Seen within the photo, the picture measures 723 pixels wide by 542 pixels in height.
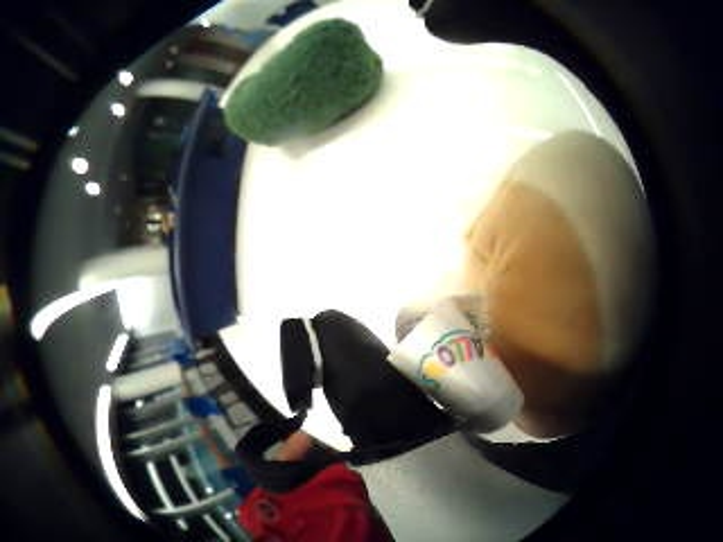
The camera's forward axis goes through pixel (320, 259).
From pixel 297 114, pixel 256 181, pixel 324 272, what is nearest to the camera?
pixel 297 114

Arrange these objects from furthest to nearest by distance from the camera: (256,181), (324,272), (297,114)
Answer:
(256,181), (324,272), (297,114)

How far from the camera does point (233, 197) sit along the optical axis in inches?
10.03

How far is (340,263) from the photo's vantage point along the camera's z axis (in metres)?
0.152

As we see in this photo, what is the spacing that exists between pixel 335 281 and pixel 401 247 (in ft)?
0.213

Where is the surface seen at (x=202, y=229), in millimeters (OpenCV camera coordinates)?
(-175, -45, 224)

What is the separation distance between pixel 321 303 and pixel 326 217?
8.2cm

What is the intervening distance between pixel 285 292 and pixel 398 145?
18.5cm

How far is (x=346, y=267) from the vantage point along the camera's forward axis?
0.485 ft

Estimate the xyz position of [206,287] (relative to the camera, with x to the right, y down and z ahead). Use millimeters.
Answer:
(-181, 45, 244)

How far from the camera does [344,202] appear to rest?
0.144 m

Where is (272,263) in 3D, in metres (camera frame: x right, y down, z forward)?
(-0.062, 0.004, 0.216)

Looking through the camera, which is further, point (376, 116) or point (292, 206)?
point (292, 206)

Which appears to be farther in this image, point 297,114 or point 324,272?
point 324,272

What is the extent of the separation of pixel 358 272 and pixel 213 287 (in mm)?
236

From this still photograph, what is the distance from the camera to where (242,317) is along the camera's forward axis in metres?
0.289

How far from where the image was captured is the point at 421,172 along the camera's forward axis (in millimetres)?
102

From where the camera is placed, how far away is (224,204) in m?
0.245

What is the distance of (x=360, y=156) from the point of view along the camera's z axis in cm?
13.0

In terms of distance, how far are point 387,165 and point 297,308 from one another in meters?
0.166

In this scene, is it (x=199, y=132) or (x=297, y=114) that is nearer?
(x=297, y=114)

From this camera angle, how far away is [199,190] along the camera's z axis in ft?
0.675

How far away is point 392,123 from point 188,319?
33.9 cm
